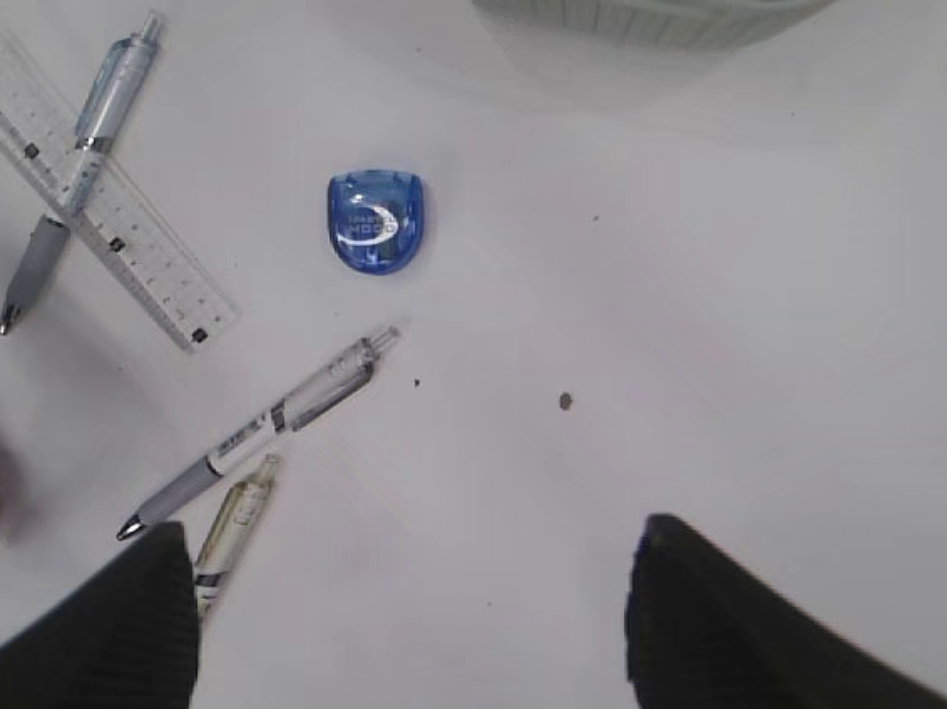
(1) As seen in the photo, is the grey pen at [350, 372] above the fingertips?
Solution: yes
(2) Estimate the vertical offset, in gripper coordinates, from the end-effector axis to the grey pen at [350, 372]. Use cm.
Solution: down: 6.5 cm
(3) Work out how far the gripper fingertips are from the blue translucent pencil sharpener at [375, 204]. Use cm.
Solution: approx. 21.3 cm
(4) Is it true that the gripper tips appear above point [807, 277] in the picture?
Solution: no
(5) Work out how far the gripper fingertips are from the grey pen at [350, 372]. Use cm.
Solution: approx. 21.4 cm
